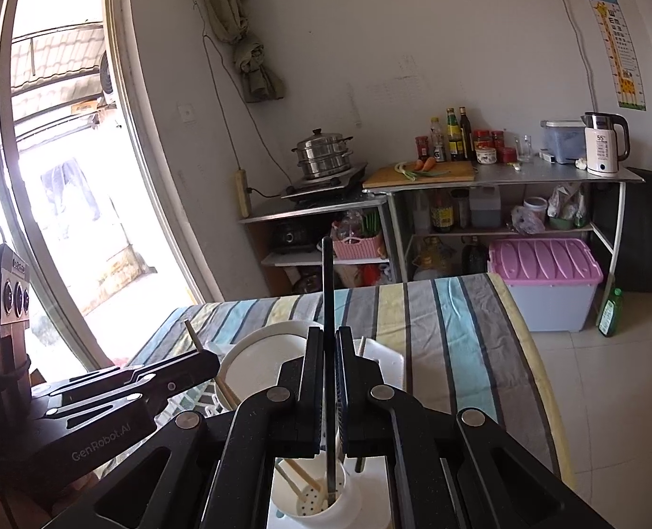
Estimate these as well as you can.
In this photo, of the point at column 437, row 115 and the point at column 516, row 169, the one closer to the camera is the point at column 516, row 169.
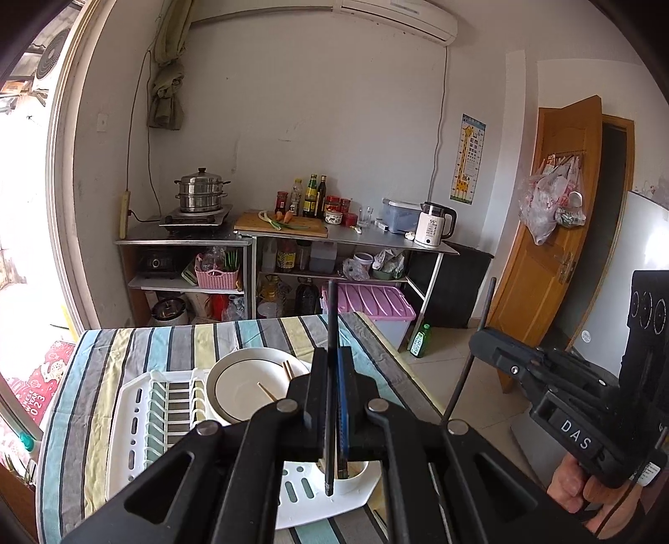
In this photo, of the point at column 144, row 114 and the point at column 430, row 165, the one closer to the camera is the point at column 144, row 114.
